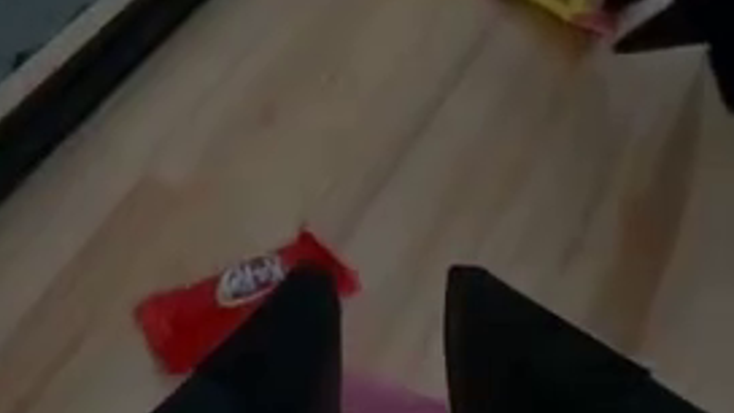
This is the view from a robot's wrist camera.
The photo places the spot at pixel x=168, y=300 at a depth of 14.3in.
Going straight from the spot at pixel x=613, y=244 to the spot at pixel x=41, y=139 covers 11.2in.
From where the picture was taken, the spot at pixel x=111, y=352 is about 13.8in away.
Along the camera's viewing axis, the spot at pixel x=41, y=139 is 14.8in out.
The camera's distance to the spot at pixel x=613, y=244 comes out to 17.9in.
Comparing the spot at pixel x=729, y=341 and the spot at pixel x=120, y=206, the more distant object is the spot at pixel x=729, y=341.
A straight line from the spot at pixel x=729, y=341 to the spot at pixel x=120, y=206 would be 12.0in long.
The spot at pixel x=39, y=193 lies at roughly 14.7in from the camera.
